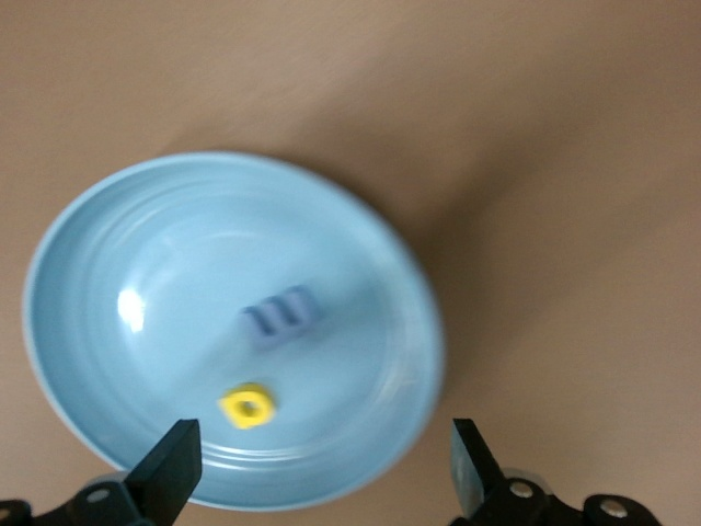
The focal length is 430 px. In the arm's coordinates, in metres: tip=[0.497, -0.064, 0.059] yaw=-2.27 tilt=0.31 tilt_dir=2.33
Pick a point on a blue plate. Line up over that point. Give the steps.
Blue plate: at (164, 241)
Spot straight below the gripper: (337, 345)
Gap right in the image: about -0.081 m
Gap up in the image: about 0.056 m
Image right, in the arm's axes = (cos(yaw), sin(yaw)) = (cos(-2.27), sin(-2.27)) = (-0.644, -0.765)
Image up, in the arm's axes = (-sin(yaw), cos(yaw)) = (0.765, -0.644)
Move = gap right * image right + gap up * image up = -0.081 * (-0.644, -0.765) + 0.056 * (0.765, -0.644) = (0.095, 0.026) m
Target = tip + move = (0.497, -0.064) + (0.095, 0.026) = (0.592, -0.038) m
Distance to move = sqrt(0.095^2 + 0.026^2) = 0.098 m
Lined up before the move (within 0.02 m)? 0.098 >= 0.02, so no
